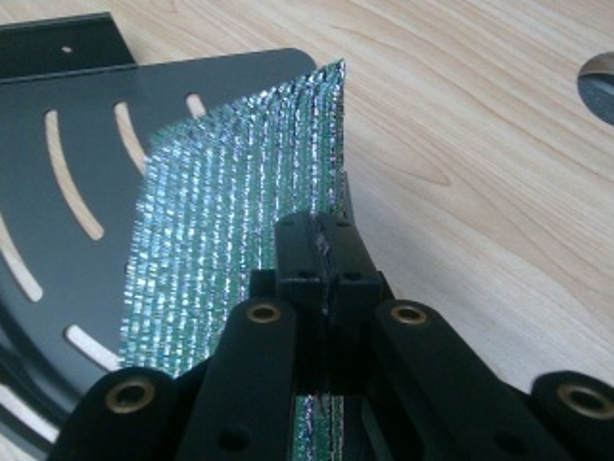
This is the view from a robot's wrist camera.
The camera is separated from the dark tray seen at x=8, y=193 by 205mm.
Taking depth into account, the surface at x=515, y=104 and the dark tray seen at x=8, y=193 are 270mm apart.
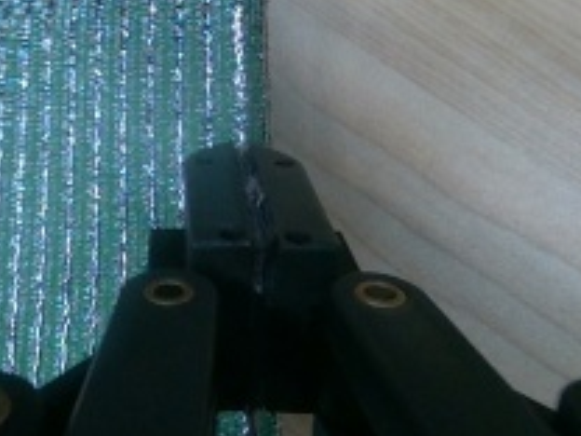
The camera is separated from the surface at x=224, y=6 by 133mm.
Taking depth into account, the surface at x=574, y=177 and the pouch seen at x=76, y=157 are 115mm apart.
